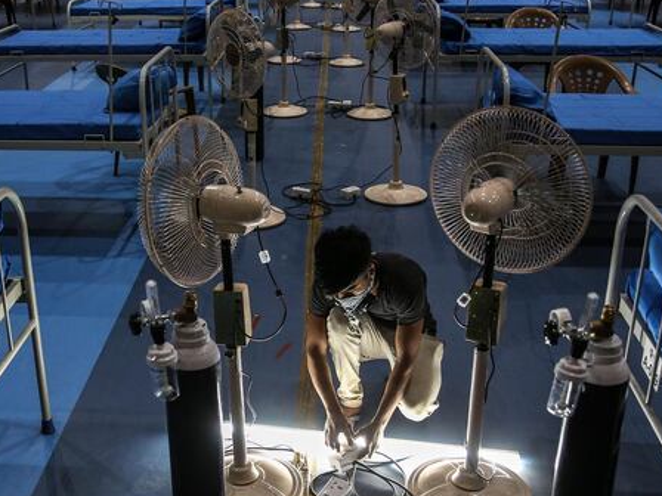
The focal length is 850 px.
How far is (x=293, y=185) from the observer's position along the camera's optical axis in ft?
19.7

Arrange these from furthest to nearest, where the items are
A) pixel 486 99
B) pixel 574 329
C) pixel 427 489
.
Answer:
1. pixel 486 99
2. pixel 427 489
3. pixel 574 329

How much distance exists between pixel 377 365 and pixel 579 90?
136 inches

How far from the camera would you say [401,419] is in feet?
11.0

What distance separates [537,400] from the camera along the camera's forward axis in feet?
11.5

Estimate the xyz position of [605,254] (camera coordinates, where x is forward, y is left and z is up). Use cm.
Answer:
(495, -156, -4)

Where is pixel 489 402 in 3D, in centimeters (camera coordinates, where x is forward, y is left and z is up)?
(348, -65, -63)

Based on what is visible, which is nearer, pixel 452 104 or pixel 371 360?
pixel 371 360

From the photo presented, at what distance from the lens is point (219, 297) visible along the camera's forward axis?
7.87 feet

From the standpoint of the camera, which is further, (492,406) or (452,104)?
(452,104)

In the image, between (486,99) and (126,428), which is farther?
(486,99)

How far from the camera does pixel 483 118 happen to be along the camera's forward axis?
2.54m

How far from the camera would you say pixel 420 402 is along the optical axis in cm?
326

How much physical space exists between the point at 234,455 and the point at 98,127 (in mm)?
2660

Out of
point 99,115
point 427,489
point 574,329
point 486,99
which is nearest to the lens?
point 574,329

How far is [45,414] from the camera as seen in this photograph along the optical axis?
10.6 ft

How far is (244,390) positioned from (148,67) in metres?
2.18

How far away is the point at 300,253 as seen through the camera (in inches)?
194

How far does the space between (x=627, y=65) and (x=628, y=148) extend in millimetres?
6136

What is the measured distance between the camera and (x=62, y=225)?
5.34 metres

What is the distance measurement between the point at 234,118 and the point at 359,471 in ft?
17.3

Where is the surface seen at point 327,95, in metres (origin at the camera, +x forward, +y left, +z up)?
(8.63, 0.04, 1.52)

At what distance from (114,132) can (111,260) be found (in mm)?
749
